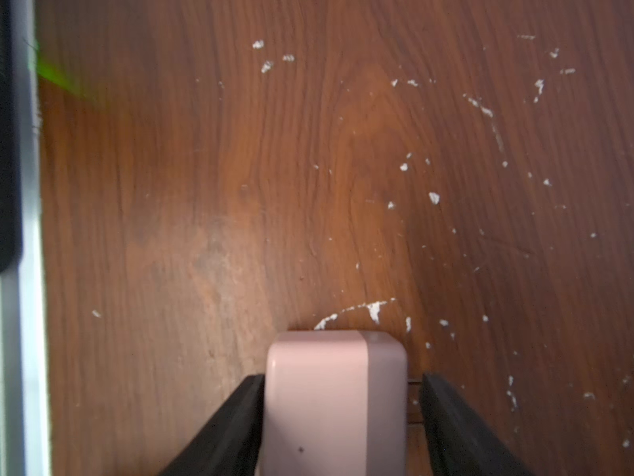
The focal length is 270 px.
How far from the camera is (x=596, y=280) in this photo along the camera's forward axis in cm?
11.6

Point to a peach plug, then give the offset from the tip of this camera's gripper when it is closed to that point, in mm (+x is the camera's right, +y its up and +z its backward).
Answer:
[334,395], offset (-4, 10, 19)

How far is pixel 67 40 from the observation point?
0.430 feet

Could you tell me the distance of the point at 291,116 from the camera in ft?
0.414

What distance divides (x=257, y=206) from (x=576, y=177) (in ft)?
0.496

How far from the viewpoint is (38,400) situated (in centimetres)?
11.1

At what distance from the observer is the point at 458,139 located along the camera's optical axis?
12.5 centimetres

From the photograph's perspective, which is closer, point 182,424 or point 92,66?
point 182,424

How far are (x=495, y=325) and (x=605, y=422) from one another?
59 mm

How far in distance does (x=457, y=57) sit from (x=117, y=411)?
21.2 cm

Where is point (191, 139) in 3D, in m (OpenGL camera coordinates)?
(-0.057, 0.042, -0.125)

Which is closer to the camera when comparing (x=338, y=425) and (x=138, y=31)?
(x=338, y=425)

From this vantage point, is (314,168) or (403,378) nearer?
(403,378)

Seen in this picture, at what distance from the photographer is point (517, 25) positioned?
0.133 metres

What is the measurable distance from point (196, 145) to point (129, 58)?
5.3 centimetres

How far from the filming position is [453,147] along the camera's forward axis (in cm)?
12.4

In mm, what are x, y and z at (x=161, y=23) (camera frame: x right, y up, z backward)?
(-75, 96, -133)

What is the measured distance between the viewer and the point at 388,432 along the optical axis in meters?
0.074
